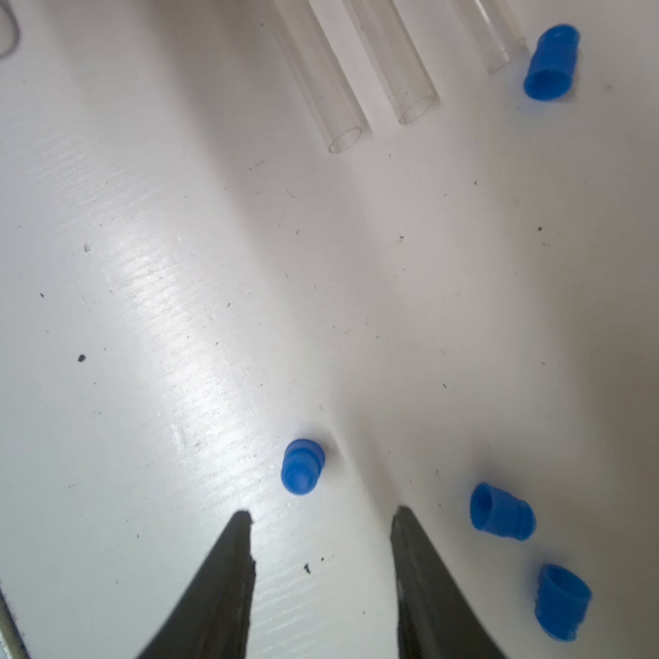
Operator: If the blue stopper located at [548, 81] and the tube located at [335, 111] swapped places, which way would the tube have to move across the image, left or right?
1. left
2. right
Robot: 2.
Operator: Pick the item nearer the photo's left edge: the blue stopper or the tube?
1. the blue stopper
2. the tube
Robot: 2.
